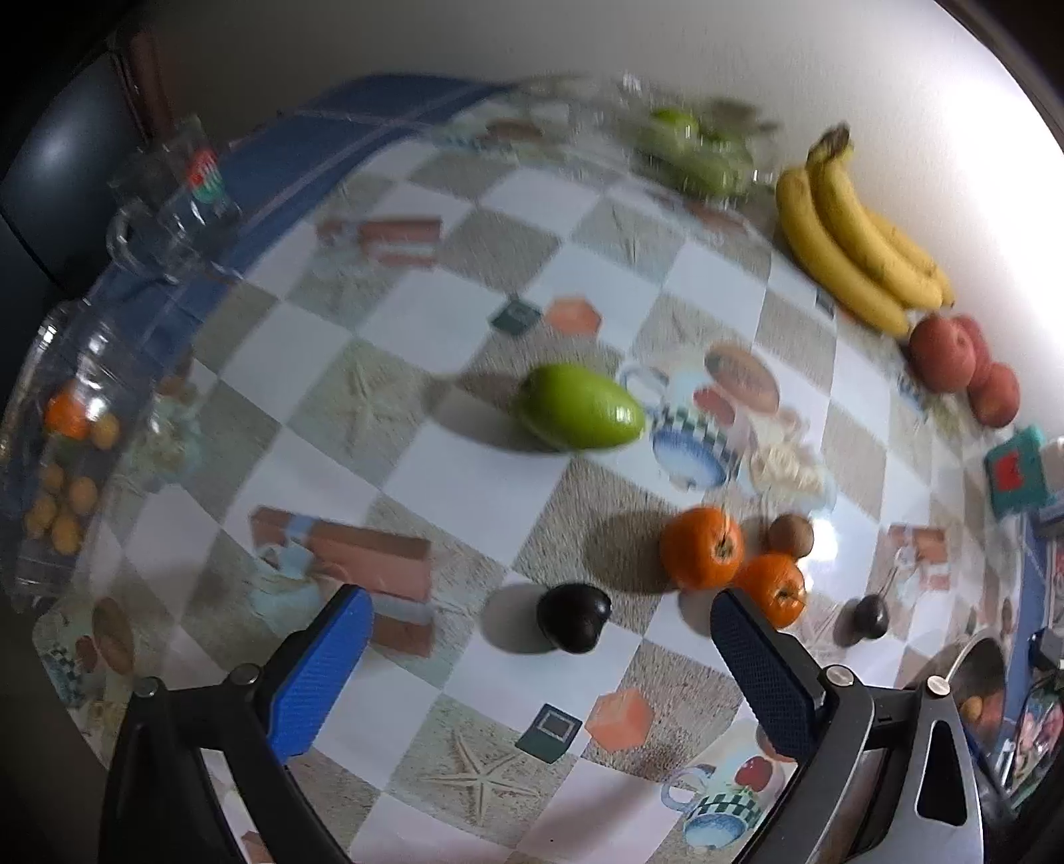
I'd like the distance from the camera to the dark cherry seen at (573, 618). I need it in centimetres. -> 14.7 centimetres
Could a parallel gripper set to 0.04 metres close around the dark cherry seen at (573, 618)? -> yes
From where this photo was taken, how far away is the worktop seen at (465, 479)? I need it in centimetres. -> 18.0 centimetres
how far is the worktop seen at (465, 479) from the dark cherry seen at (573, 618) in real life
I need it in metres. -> 0.077 metres
